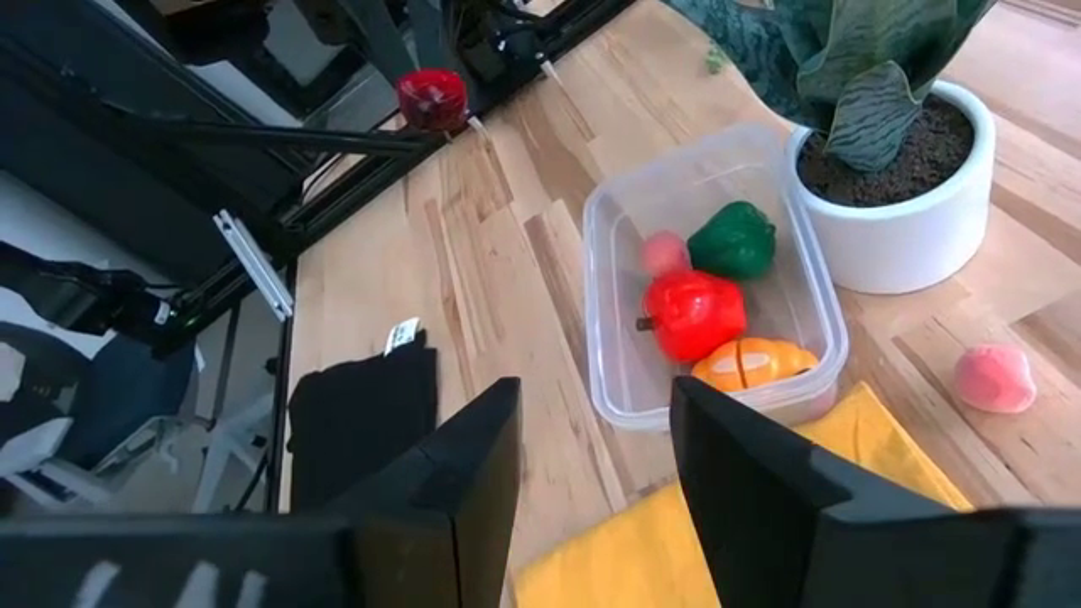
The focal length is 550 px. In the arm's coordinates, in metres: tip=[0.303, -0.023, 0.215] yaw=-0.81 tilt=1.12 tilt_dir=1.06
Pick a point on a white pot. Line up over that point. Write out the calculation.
White pot: pixel (899, 245)
Going straight down, the gripper lands at: (818, 596)
Offset right in the picture ≈ 0.090 m
Offset up in the picture ≈ 0.142 m
Picture right, in the arm's axes = (cos(yaw), sin(yaw)) = (cos(-0.81), sin(-0.81)) = (0.689, -0.724)
Picture up, in the arm's axes = (-sin(yaw), cos(yaw)) = (0.724, 0.689)
Move = offset right · picture right + offset up · picture up = 0.090 · (0.689, -0.724) + 0.142 · (0.724, 0.689) = (0.165, 0.033) m
Goal = tip + move = (0.303, -0.023) + (0.165, 0.033) = (0.468, 0.010) m
Distance to move = √(0.165² + 0.033²) = 0.168 m
Lined up before the move (within 0.02 m)? 0.168 ≥ 0.02, so no
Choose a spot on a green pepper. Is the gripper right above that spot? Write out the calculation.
Green pepper: pixel (733, 244)
Going straight down, the gripper lands at: (818, 596)
Offset right in the picture ≈ 0.012 m (as if seen from straight overhead; perspective puts the point's pixel left of the landing spot)
Offset up in the picture ≈ 0.186 m
Picture right, in the arm's axes = (cos(yaw), sin(yaw)) = (cos(-0.81), sin(-0.81)) = (0.689, -0.724)
Picture up, in the arm's axes = (-sin(yaw), cos(yaw)) = (0.724, 0.689)
Move = offset right · picture right + offset up · picture up = 0.012 · (0.689, -0.724) + 0.186 · (0.724, 0.689) = (0.143, 0.119) m
Goal = tip + move = (0.303, -0.023) + (0.143, 0.119) = (0.446, 0.096) m
Distance to move = √(0.143² + 0.119²) = 0.186 m
Lined up (within 0.02 m)? 0.186 ≥ 0.02, so no
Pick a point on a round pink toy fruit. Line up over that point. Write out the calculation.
Round pink toy fruit: pixel (992, 377)
Going straight down, the gripper lands at: (818, 596)
Offset right in the picture ≈ 0.102 m
Offset up in the picture ≈ 0.077 m
Picture right, in the arm's axes = (cos(yaw), sin(yaw)) = (cos(-0.81), sin(-0.81)) = (0.689, -0.724)
Picture up, in the arm's axes = (-sin(yaw), cos(yaw)) = (0.724, 0.689)
Move = offset right · picture right + offset up · picture up = 0.102 · (0.689, -0.724) + 0.077 · (0.724, 0.689) = (0.126, -0.021) m
Goal = tip + move = (0.303, -0.023) + (0.126, -0.021) = (0.429, -0.044) m
Distance to move = √(0.126² + (-0.021)²) = 0.128 m
Lined up before the move (within 0.02 m)? 0.128 ≥ 0.02, so no
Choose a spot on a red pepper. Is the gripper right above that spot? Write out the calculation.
Red pepper: pixel (693, 303)
Going straight down, the gripper lands at: (818, 596)
Offset right in the picture ≈ -0.018 m
Offset up in the picture ≈ 0.145 m
Picture right, in the arm's axes = (cos(yaw), sin(yaw)) = (cos(-0.81), sin(-0.81)) = (0.689, -0.724)
Picture up, in the arm's axes = (-sin(yaw), cos(yaw)) = (0.724, 0.689)
Move = offset right · picture right + offset up · picture up = -0.018 · (0.689, -0.724) + 0.145 · (0.724, 0.689) = (0.093, 0.113) m
Goal = tip + move = (0.303, -0.023) + (0.093, 0.113) = (0.396, 0.090) m
Distance to move = √(0.093² + 0.113²) = 0.146 m
Lined up (within 0.02 m)? 0.146 ≥ 0.02, so no
